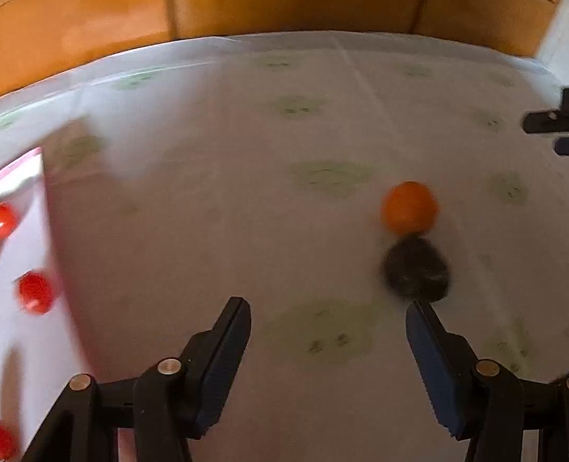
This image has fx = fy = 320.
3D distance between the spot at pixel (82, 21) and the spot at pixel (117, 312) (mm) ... 418
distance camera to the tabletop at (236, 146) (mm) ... 267
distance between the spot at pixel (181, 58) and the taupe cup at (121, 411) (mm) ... can't see any taupe cup
